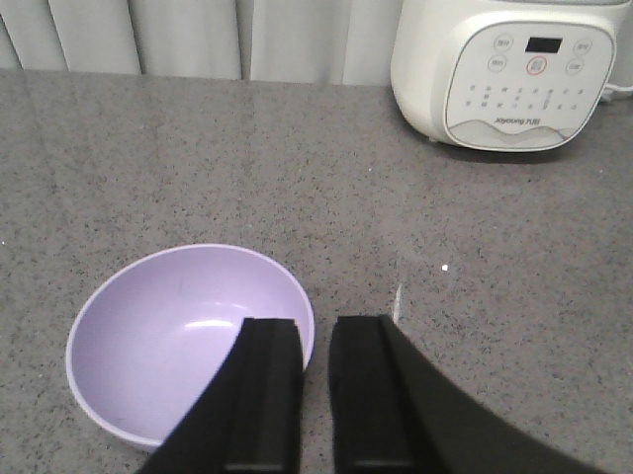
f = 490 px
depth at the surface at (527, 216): 46.6cm
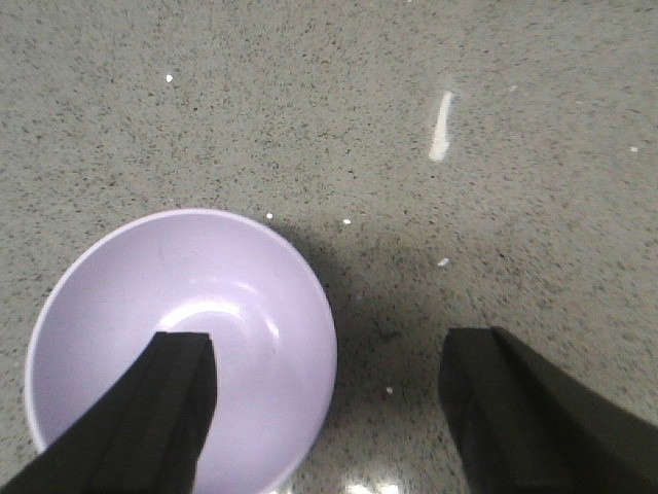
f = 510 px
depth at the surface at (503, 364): 9.9cm
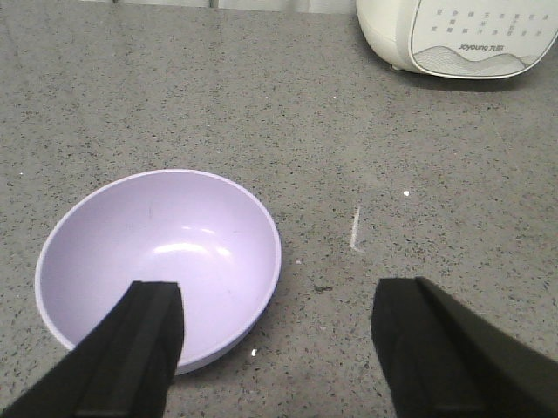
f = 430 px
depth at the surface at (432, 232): 34.6cm
